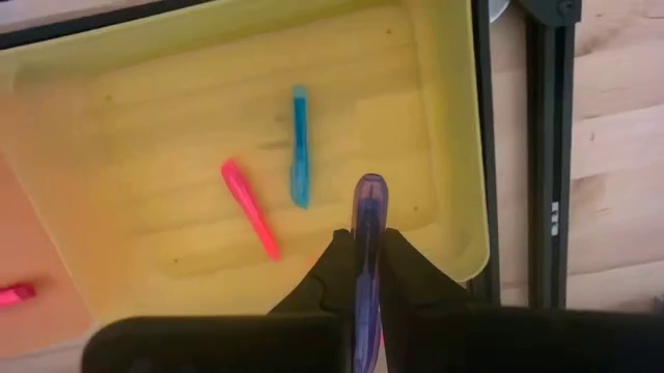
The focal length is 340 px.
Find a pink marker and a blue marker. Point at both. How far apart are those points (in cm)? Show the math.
Pink marker: pixel (249, 207), depth ~ 25.5 cm
Blue marker: pixel (300, 161), depth ~ 24.6 cm
Difference across the image ~ 5.2 cm
Depth difference = 25.5 - 24.6 = 0.9 cm
Straight-line distance = sqrt(difference across the image**2 + depth difference**2) = sqrt(5.2**2 + 0.9**2) = 5.3 cm
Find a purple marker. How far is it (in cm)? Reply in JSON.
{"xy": [367, 223], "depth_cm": 10.1}
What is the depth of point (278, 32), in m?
0.227
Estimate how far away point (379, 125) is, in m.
0.250
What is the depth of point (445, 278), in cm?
7.2
